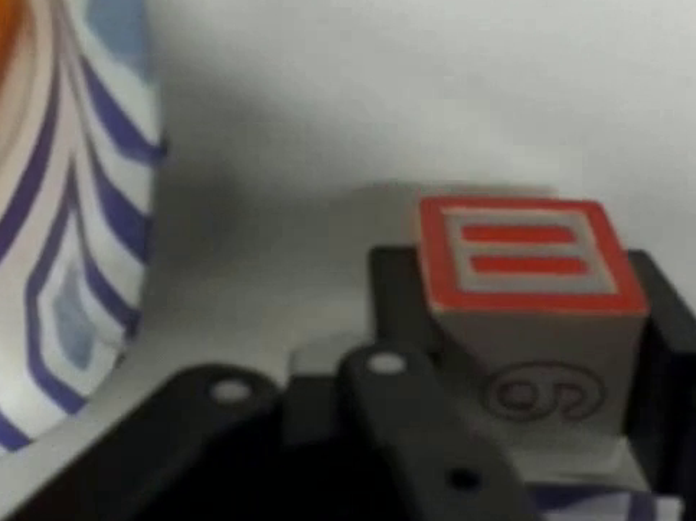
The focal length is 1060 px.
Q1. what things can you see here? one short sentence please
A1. a toy block with red trim held in a black gripper, next to part of something white with blue and purple patterns.

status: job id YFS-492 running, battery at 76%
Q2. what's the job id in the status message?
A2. it's YFS-492

Q3. please estimate depth for pixel column 496, row 66
Answer in a sentence.
A3. In camera coordinates, pixel column 496, row 66 has a depth of 0.162 m.

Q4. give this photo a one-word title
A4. grasp

Q5. Depth of pixel column 398, row 490 from the viewer? Answer in a sentence.
A5. The distance from the camera to pixel column 398, row 490 is 0.097 m.

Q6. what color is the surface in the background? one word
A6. white

